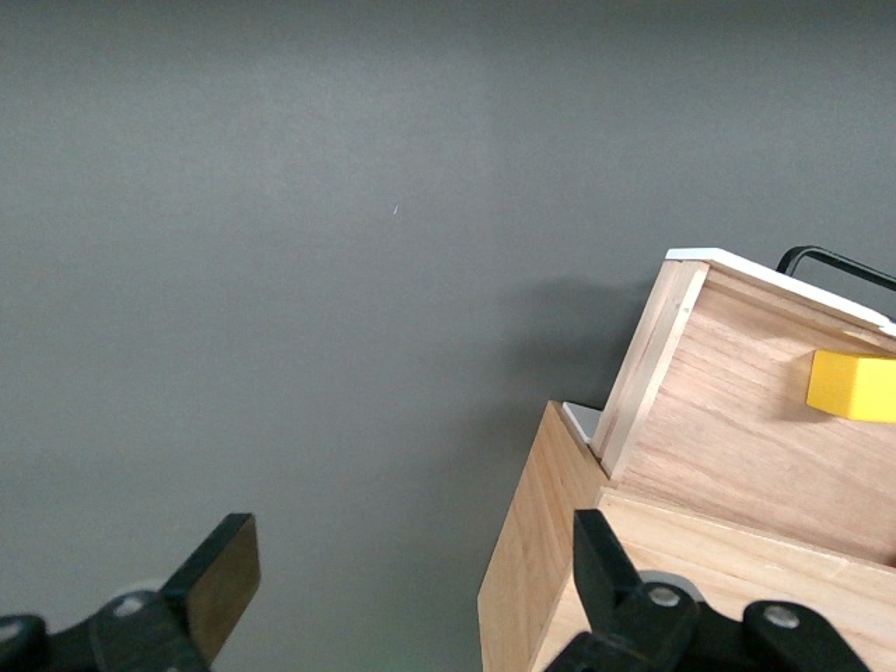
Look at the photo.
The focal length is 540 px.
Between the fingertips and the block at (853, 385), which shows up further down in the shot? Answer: the fingertips
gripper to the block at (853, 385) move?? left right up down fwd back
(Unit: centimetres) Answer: right: 32.5; up: 0.5; forward: 26.1
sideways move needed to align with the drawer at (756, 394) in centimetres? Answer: right: 27.0
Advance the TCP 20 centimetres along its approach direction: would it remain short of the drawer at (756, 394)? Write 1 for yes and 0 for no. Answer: 1
